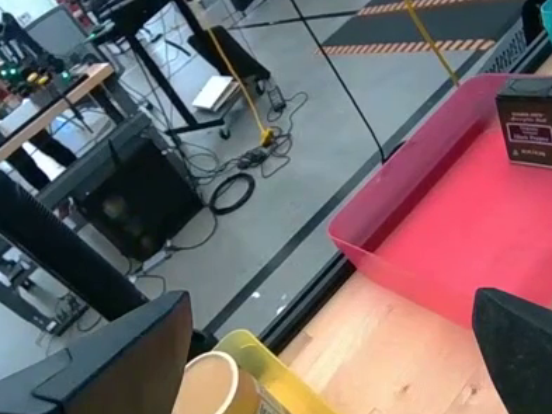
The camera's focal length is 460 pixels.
- In the end effector's frame, where vertically is the dark box at column 535, row 98 compared with the gripper's line of pointing? A rough figure will do.
- 32 mm up.
- How far am I from the pink tray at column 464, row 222, measured at the fingertips? A rough figure will do.
- The gap is 374 mm.
- sideways move needed to align with the dark box at column 535, row 98? A rough figure will do.
- 210 mm to the right or so.
